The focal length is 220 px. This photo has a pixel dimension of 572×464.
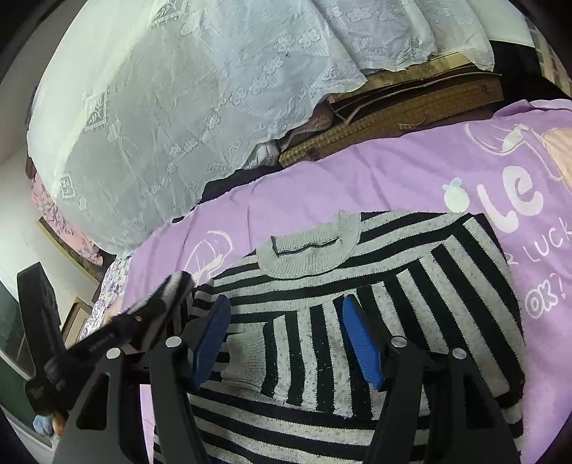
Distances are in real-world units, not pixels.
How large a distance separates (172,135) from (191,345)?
66.8 cm

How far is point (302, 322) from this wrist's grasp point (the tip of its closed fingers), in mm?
96

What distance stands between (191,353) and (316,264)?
20.7cm

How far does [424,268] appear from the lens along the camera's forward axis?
171 mm

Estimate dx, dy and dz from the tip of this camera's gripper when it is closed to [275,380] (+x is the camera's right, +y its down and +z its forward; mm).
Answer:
(-12, 96, 52)

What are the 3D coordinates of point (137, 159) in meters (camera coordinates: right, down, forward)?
(-0.511, -0.284, 0.589)

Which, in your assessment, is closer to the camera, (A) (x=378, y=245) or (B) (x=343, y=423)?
(B) (x=343, y=423)

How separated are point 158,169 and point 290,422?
0.760 m

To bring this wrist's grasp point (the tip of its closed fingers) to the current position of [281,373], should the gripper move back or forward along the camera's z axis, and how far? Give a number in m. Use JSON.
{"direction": "forward", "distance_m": 0.056}

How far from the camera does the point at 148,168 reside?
615 mm

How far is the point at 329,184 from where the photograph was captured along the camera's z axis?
1.048 ft

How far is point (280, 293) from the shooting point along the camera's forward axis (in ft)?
0.869

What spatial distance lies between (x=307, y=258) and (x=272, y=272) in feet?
0.176

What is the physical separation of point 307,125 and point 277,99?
10.4cm

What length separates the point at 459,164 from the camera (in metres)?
0.199

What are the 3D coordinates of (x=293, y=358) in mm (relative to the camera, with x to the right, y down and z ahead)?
(6, 112, 190)

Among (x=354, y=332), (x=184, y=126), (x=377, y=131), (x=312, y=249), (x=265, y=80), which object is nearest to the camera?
(x=354, y=332)

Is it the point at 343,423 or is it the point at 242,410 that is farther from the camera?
the point at 242,410

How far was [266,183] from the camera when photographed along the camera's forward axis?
444 millimetres

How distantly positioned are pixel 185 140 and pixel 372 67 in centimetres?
53.9

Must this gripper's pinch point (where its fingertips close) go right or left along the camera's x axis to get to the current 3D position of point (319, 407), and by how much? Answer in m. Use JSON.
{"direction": "right", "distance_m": 0.026}

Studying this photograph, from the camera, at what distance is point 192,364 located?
6.5cm

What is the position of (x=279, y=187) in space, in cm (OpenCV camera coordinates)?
(-1.4, -10.1, 39.5)

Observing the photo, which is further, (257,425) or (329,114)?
(329,114)

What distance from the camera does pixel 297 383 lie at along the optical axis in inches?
6.72

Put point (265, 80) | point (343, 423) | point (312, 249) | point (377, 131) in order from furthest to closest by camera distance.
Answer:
point (377, 131)
point (265, 80)
point (312, 249)
point (343, 423)

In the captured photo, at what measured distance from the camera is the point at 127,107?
45.7 cm
